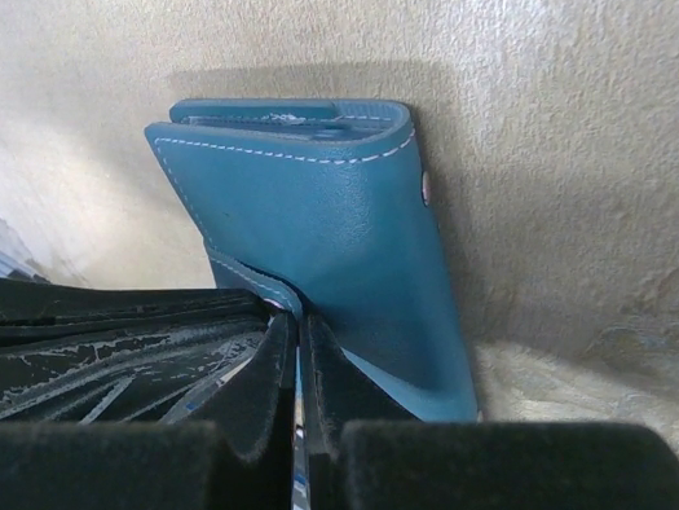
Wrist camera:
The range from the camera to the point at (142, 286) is 289 millimetres.
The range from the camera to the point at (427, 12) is 88 millimetres.
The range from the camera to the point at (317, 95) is 116 millimetres.
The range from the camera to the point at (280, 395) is 88 millimetres.
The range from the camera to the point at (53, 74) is 188 millimetres.
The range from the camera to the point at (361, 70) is 104 millimetres.
